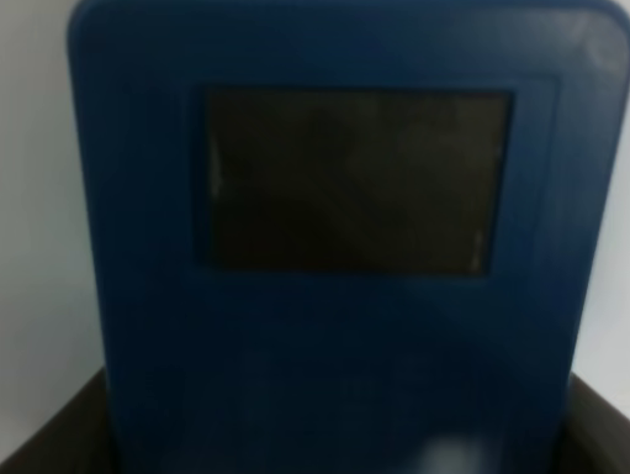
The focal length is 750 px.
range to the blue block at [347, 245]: 8 cm
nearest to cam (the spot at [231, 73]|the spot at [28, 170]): The spot at [231, 73]
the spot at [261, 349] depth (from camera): 9 cm
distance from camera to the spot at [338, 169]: 8 cm
